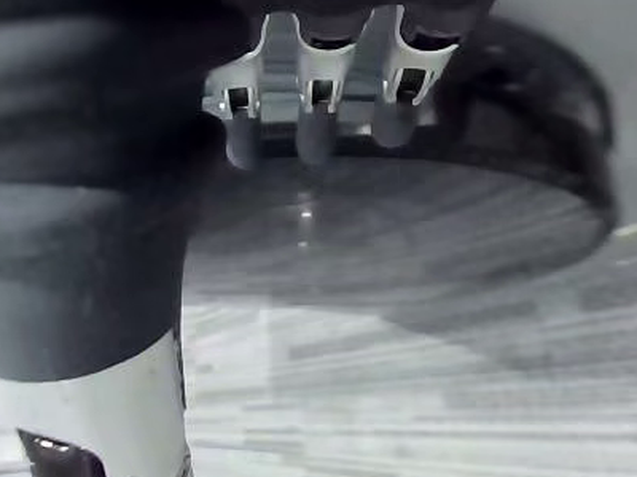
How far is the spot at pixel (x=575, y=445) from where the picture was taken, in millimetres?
Roughly 687 millimetres.
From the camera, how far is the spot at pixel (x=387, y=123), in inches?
Roughly 6.4 inches.
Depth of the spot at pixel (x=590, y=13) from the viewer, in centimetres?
Roughly 32.8 centimetres.
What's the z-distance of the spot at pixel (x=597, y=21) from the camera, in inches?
Roughly 13.0 inches.
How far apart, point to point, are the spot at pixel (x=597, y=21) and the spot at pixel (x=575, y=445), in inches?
Roughly 22.7 inches.
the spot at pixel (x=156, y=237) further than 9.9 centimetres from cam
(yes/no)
No.
